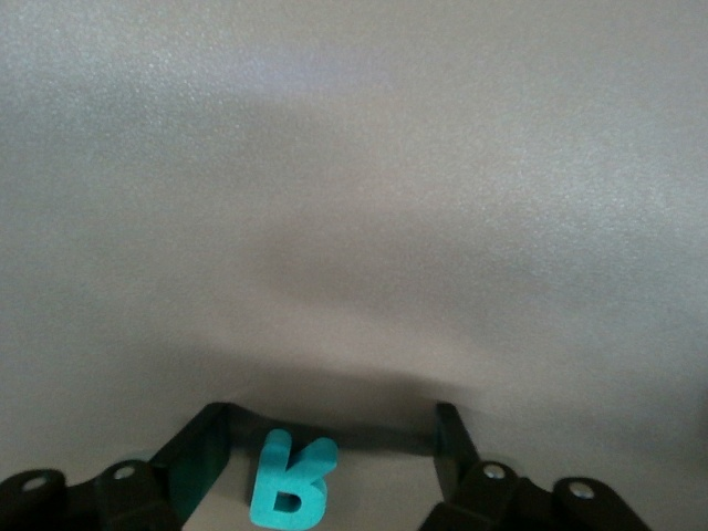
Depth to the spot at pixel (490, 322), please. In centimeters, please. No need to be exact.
Roughly 14 cm
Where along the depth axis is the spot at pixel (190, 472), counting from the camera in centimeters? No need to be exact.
Roughly 12 cm
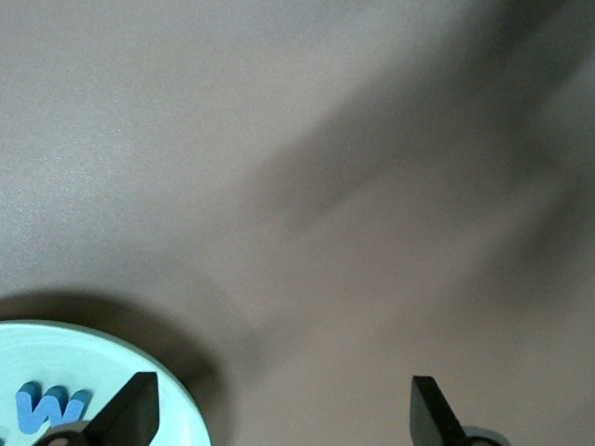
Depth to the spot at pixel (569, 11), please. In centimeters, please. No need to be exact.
Roughly 23 cm
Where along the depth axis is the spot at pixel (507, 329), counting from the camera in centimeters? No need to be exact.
Roughly 29 cm
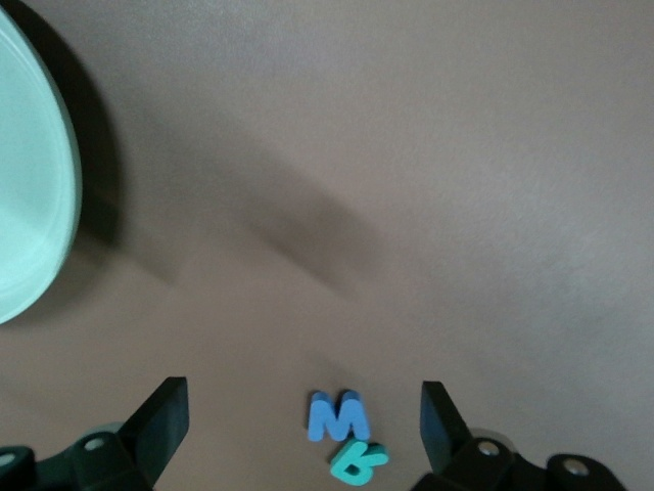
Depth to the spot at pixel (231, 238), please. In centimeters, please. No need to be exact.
Roughly 22 cm
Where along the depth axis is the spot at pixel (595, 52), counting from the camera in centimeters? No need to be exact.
Roughly 18 cm
